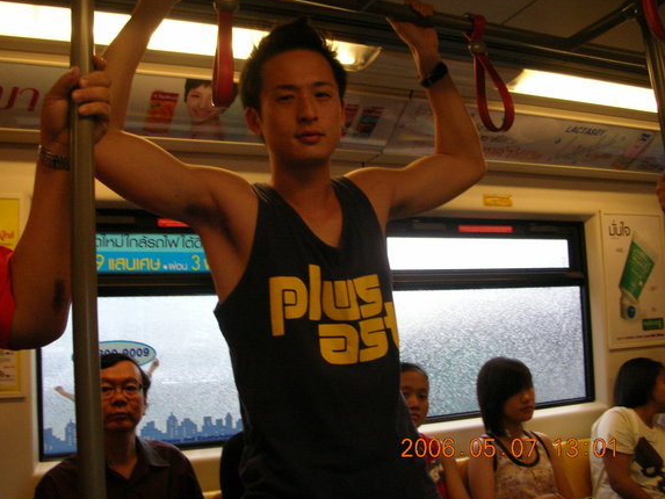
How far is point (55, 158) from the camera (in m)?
1.220
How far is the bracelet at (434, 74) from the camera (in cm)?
162.0
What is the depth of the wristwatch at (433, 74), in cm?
162.0
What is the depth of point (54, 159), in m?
1.220
